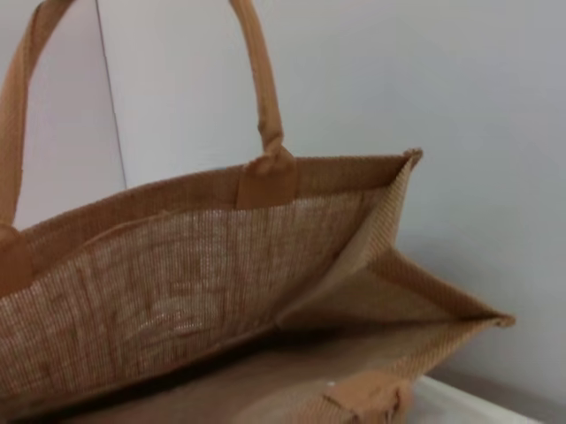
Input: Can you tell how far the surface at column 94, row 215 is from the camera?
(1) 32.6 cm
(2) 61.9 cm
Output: 1
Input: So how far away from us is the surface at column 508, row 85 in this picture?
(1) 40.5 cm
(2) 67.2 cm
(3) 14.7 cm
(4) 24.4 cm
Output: 1
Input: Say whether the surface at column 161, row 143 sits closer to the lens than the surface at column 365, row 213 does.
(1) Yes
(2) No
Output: 2
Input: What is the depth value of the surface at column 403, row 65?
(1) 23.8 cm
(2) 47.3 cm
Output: 2
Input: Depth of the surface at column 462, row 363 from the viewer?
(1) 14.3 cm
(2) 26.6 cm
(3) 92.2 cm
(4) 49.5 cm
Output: 4
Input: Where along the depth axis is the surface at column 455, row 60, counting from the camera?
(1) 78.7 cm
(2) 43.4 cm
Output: 2
